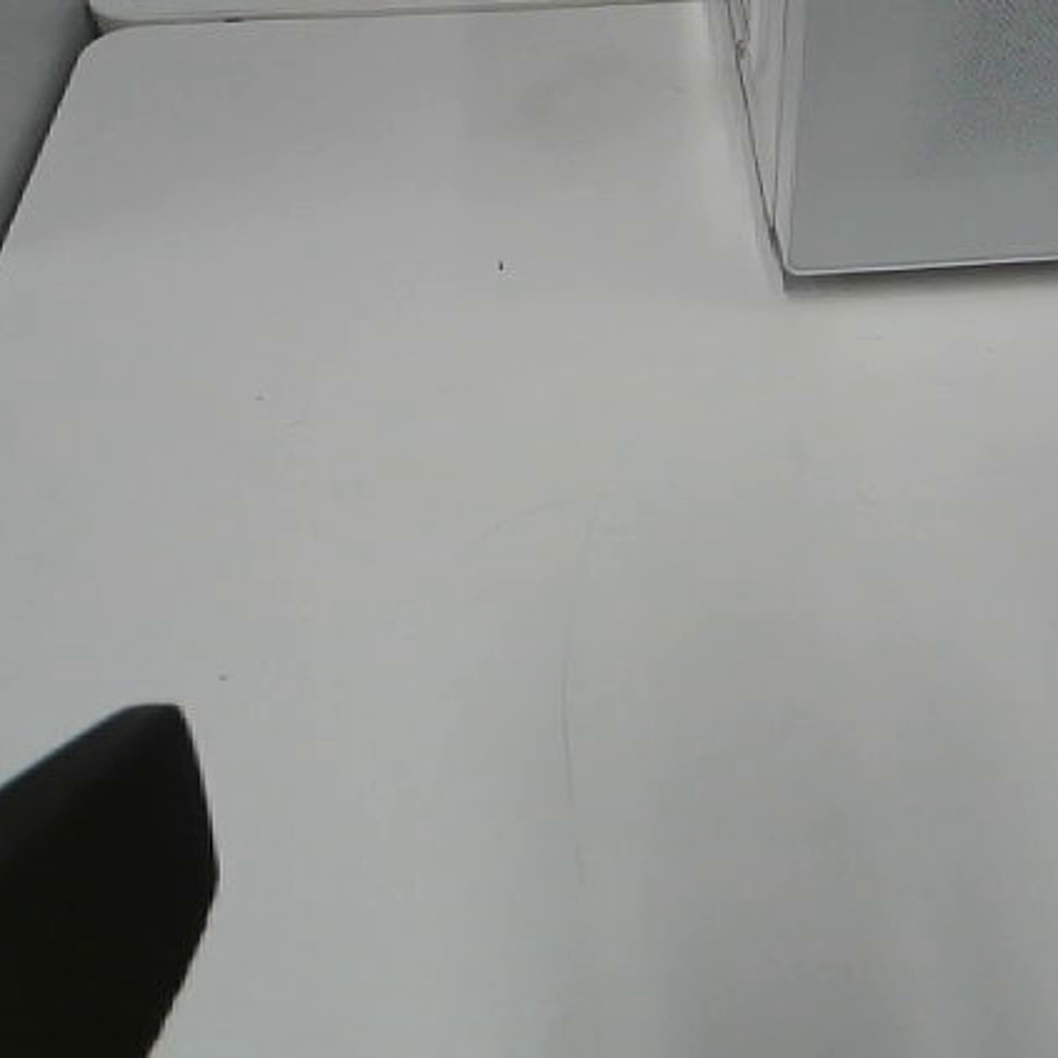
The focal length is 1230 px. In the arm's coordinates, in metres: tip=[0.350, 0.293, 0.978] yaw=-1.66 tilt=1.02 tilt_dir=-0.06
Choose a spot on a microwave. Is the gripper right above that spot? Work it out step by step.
Microwave: at (926, 131)
Going straight down, the gripper lands: below the picture
Gap right in the picture ≈ 0.087 m
Gap up in the picture ≈ 0.366 m
Picture right, in the arm's axes = (cos(yaw), sin(yaw)) = (cos(-1.66), sin(-1.66)) = (-0.089, -0.996)
Picture up, in the arm's axes = (-sin(yaw), cos(yaw)) = (0.996, -0.089)
Move = gap right × picture right + gap up × picture up = 0.087 × (-0.089, -0.996) + 0.366 × (0.996, -0.089) = (0.357, -0.119) m
New position = tip + move = (0.350, 0.293) + (0.357, -0.119) = (0.707, 0.174) m
Length of the move = √(0.357² + (-0.119)²) = 0.376 m
Lined up (within 0.02 m)? 0.376 ≥ 0.02, so no
